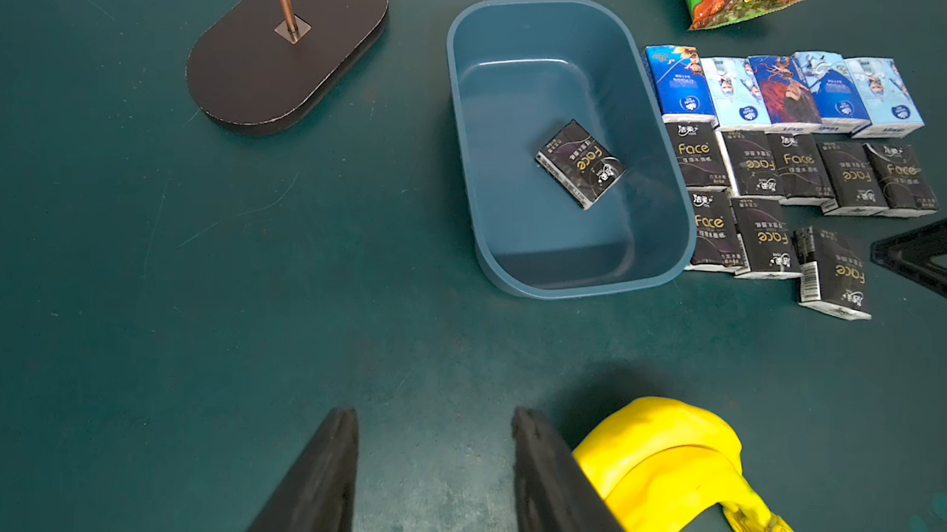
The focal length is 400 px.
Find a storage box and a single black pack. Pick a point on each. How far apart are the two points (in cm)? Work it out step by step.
Storage box: pixel (539, 3), depth: about 34.9 cm
Single black pack: pixel (833, 273), depth: about 32.7 cm
Gap in the image plane: about 31.9 cm
Depth gap = 34.9 - 32.7 = 2.2 cm
Distance = sqrt(gap in the image plane^2 + depth gap^2) = sqrt(31.9^2 + 2.2^2) = 32.0 cm
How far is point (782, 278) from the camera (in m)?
0.335
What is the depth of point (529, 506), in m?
0.080
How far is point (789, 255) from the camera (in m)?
0.329
